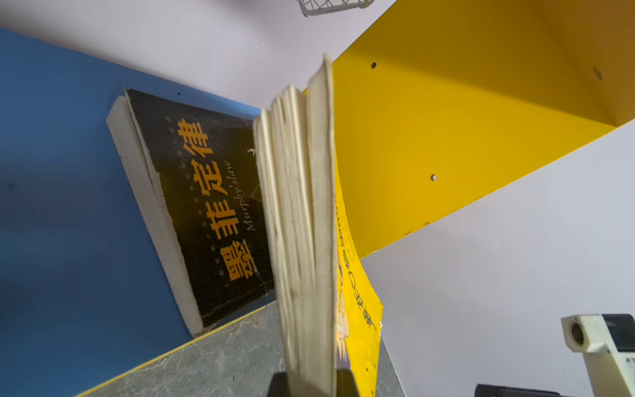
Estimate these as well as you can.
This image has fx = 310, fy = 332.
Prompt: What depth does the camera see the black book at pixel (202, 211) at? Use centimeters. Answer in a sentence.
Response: Seen from the camera, the black book at pixel (202, 211) lies at a depth of 20.8 cm.

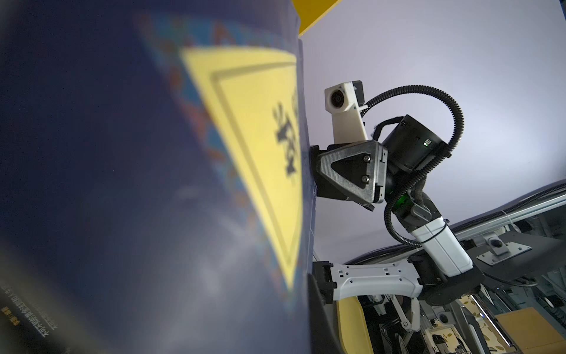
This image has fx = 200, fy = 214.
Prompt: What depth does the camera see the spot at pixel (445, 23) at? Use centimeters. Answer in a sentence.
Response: Seen from the camera, the spot at pixel (445, 23) lies at a depth of 53.8 cm.

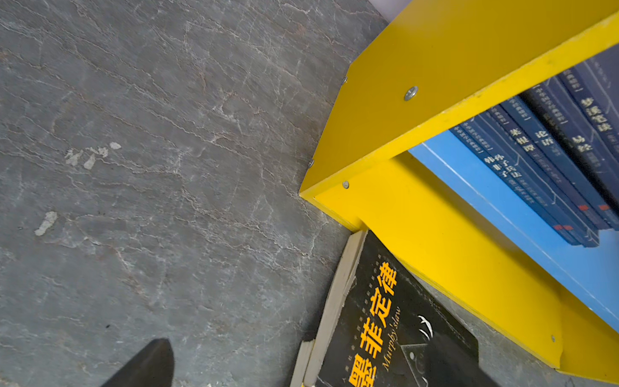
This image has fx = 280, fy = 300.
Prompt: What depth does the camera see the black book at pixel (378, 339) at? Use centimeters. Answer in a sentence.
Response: Seen from the camera, the black book at pixel (378, 339) lies at a depth of 27.1 cm.

